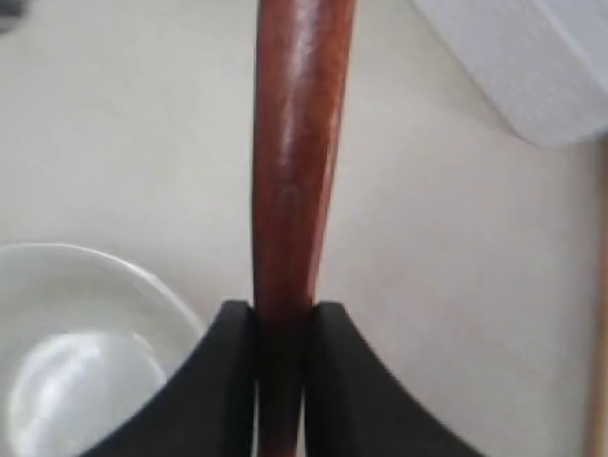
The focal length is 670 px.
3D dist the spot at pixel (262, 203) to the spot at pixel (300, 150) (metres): 0.011
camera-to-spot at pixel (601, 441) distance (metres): 0.273
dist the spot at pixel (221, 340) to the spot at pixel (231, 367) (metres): 0.010
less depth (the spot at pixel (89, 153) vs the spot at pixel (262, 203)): spot at pixel (262, 203)
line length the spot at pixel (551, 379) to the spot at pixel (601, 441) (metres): 0.029
